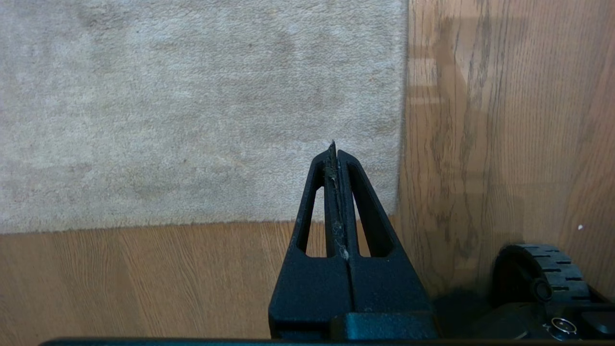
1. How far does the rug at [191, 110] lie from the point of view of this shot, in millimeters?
About 476 mm.
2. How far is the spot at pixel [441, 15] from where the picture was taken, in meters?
About 0.432 m.
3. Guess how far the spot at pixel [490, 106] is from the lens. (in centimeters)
About 46.8 cm.
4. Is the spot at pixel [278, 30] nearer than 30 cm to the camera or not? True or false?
False.
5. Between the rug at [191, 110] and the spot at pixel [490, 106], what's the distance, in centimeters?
About 45.5 cm.
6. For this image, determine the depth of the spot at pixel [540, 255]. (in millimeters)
About 451 mm.
